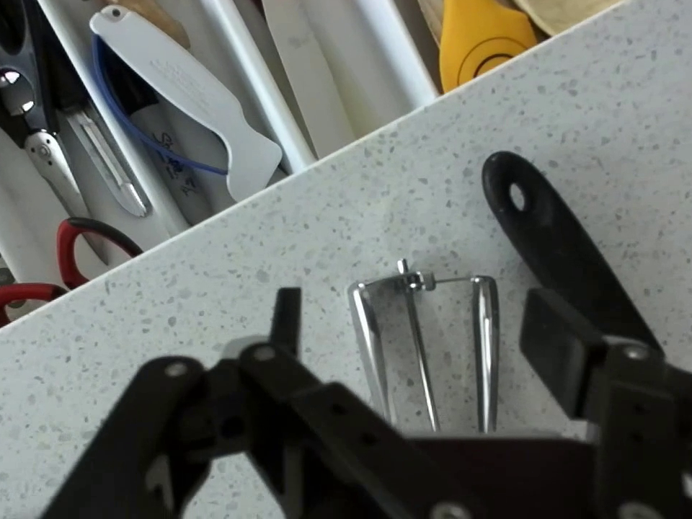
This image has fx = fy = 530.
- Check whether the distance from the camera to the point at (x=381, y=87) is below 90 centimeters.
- Yes.
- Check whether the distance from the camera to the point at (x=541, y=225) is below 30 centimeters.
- Yes.
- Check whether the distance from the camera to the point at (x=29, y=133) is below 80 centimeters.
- Yes.
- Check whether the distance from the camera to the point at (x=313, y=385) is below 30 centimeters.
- Yes.
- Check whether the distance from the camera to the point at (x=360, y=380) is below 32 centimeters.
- Yes.
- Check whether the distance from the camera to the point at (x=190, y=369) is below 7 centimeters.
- No.
